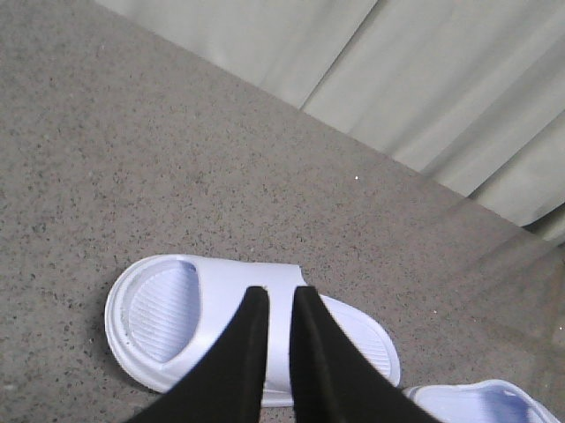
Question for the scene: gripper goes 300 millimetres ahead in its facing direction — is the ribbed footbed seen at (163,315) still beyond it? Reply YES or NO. NO
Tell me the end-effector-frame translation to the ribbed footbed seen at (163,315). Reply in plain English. Move the gripper 73 millimetres to the left, 96 millimetres down and 135 millimetres forward.
